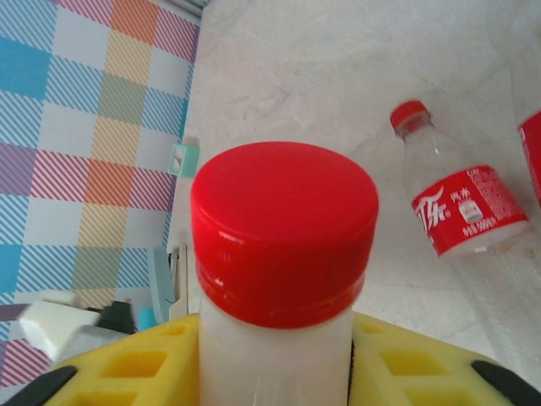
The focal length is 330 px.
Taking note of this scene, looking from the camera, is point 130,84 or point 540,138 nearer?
point 540,138

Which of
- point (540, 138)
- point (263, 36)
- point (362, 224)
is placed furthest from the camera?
point (263, 36)

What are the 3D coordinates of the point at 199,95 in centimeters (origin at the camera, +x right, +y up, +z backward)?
(-13.4, 21.9, -66.8)

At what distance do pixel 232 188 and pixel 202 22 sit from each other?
0.755 meters

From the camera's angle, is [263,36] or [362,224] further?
[263,36]

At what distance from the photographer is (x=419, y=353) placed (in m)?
0.069

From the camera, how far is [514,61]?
0.258m

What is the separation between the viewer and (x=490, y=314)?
0.251m

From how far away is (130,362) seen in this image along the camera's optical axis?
0.071m

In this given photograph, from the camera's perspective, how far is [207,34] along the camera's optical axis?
677mm

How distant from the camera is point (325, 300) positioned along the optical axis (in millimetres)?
59

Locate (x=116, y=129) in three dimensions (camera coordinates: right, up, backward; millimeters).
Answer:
(-306, 151, -673)

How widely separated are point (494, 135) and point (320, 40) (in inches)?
9.85

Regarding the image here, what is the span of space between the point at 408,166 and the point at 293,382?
11.43 inches

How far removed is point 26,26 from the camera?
0.566 m

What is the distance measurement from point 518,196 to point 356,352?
248 mm

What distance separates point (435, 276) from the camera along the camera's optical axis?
0.934 ft
